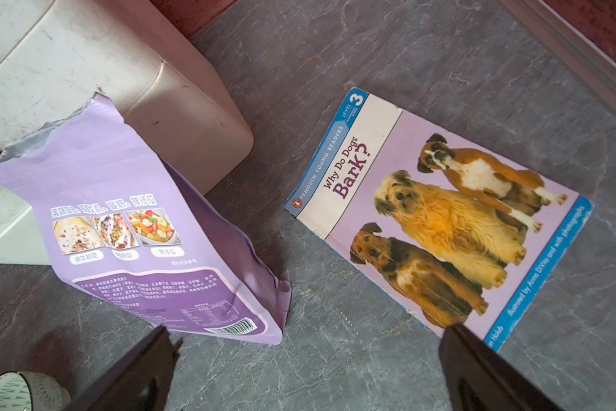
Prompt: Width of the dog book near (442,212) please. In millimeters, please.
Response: Around 150 mm, I'd say.

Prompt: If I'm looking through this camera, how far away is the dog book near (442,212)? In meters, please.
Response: 0.261 m or so.

